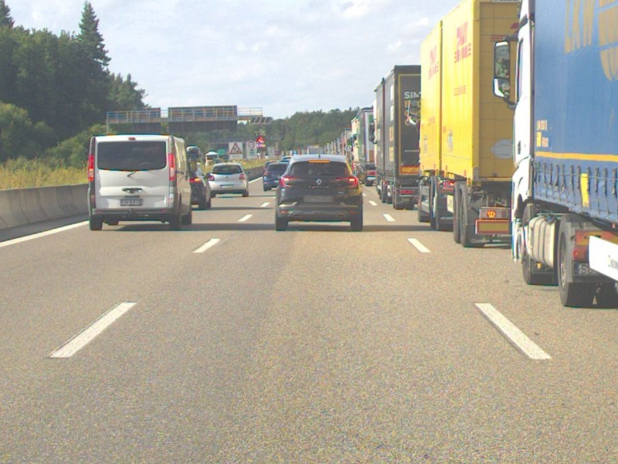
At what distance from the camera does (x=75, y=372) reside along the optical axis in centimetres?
1544

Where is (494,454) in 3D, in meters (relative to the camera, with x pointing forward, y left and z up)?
(11.31, -0.95, -1.13)

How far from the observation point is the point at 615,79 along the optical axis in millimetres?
19064

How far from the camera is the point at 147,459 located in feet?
36.9

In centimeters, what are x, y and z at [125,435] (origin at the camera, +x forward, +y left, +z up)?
(1204, 100, -110)

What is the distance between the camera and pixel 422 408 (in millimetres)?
13369

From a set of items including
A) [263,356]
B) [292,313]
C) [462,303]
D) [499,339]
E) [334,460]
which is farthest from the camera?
[462,303]

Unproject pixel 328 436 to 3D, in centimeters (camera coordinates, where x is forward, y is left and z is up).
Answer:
(1198, -10, -110)

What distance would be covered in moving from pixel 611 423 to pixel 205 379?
342cm

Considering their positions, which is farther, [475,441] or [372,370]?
[372,370]

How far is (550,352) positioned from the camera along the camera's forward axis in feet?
55.3

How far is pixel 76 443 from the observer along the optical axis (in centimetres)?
1169

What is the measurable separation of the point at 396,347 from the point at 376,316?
3085mm

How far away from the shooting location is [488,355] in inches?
662

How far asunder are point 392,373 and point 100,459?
4369mm

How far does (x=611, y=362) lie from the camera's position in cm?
1619

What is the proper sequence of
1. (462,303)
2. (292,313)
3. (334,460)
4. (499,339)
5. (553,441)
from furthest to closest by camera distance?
(462,303)
(292,313)
(499,339)
(553,441)
(334,460)

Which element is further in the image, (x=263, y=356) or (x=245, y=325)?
(x=245, y=325)

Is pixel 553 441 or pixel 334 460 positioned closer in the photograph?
pixel 334 460

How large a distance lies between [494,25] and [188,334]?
15223 millimetres

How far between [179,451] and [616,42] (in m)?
8.89

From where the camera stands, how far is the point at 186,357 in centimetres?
1667

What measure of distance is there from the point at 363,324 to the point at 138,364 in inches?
158
